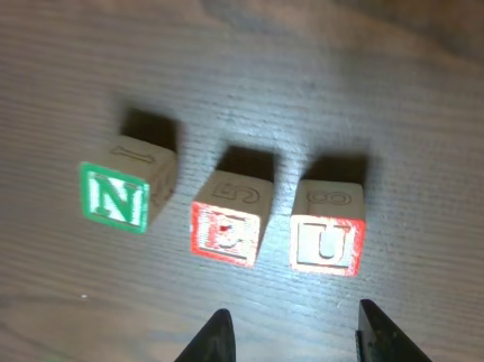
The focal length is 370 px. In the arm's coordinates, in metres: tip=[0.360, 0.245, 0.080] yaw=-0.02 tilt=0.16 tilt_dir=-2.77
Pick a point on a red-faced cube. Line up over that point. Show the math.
Red-faced cube: at (329, 207)
Spot straight below the gripper: (306, 219)
Offset right in the image ≈ 0.009 m
Offset up in the image ≈ 0.002 m
Image right, in the arm's axes = (cos(yaw), sin(yaw)) = (cos(-0.02), sin(-0.02)) = (1.000, -0.020)
Image up, in the arm's axes = (-sin(yaw), cos(yaw)) = (0.020, 1.000)
Move = offset right * image right + offset up * image up = 0.009 * (1.000, -0.020) + 0.002 * (0.020, 1.000) = (0.009, 0.002) m
New position = tip + move = (0.360, 0.245) + (0.009, 0.002) = (0.369, 0.247) m
Length of the move = sqrt(0.009^2 + 0.002^2) = 0.009 m
Lined up before moving (within 0.02 m)? 0.009 < 0.02, so yes
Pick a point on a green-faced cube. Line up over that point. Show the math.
Green-faced cube: at (127, 179)
Spot straight below the gripper: (306, 219)
Offset right in the image ≈ -0.074 m
Offset up in the image ≈ 0.012 m
Image right, in the arm's axes = (cos(yaw), sin(yaw)) = (cos(-0.02), sin(-0.02)) = (1.000, -0.020)
Image up, in the arm's axes = (-sin(yaw), cos(yaw)) = (0.020, 1.000)
Move = offset right * image right + offset up * image up = -0.074 * (1.000, -0.020) + 0.012 * (0.020, 1.000) = (-0.074, 0.013) m
New position = tip + move = (0.360, 0.245) + (-0.074, 0.013) = (0.286, 0.258) m
Length of the move = sqrt((-0.074)^2 + 0.013^2) = 0.075 m
Lined up before moving (within 0.02 m)? 0.075 >= 0.02, so no
